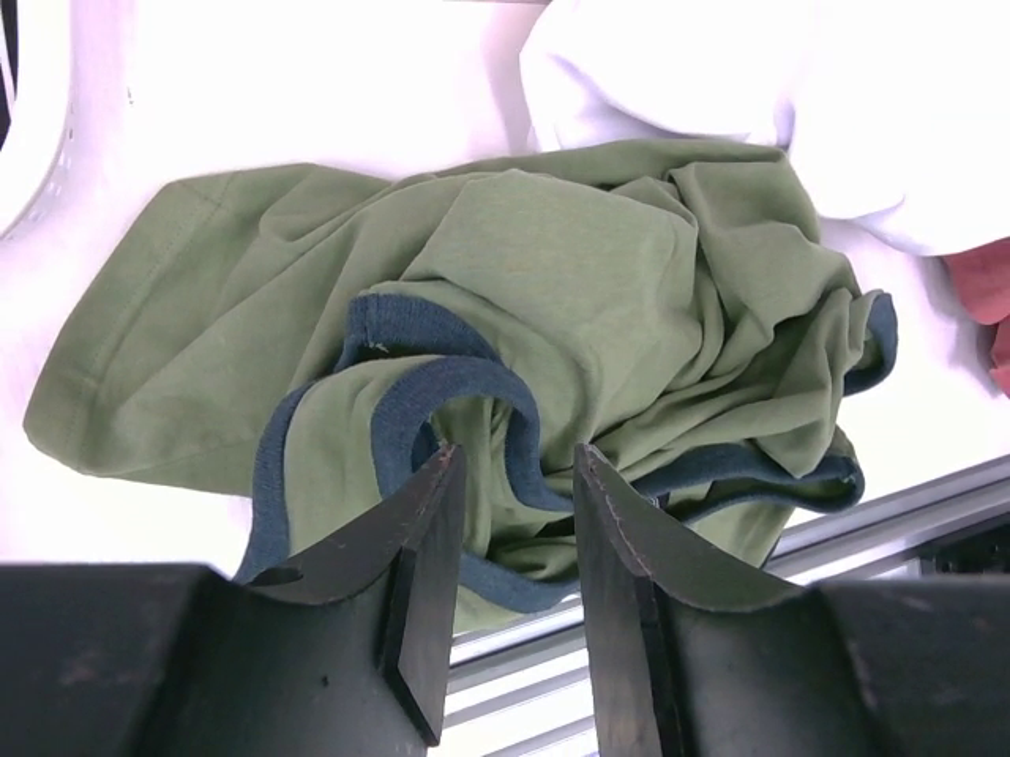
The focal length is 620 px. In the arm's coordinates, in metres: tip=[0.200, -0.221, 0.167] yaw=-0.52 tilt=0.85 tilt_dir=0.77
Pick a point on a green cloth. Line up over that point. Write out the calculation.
Green cloth: pixel (650, 283)
Going straight down, the gripper lands at: (454, 419)
Gap right in the image ≈ 0.075 m
Gap up in the image ≈ 0.050 m
Image right, in the arm's axes = (cos(yaw), sin(yaw)) = (cos(-0.52), sin(-0.52)) = (0.868, -0.497)
Image up, in the arm's axes = (-sin(yaw), cos(yaw)) = (0.497, 0.868)
Move = gap right * image right + gap up * image up = 0.075 * (0.868, -0.497) + 0.050 * (0.497, 0.868) = (0.090, 0.006) m
Target = tip + move = (0.200, -0.221) + (0.090, 0.006) = (0.290, -0.215) m
Length of the move = sqrt(0.090^2 + 0.006^2) = 0.090 m
Lined up to begin with (within 0.02 m)? 0.090 >= 0.02, so no
